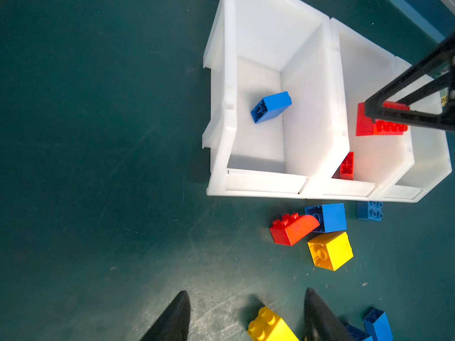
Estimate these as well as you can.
Taking the top-left corner as the origin, which would have the minimum y pixel coordinate, the sloped yellow lego at (267, 328) or the blue brick at (273, 104)? Answer: the blue brick
To crop the sloped yellow lego at (267, 328) out of the photo while keeping the blue brick at (273, 104), which edge should you trim from: top or bottom? Answer: bottom
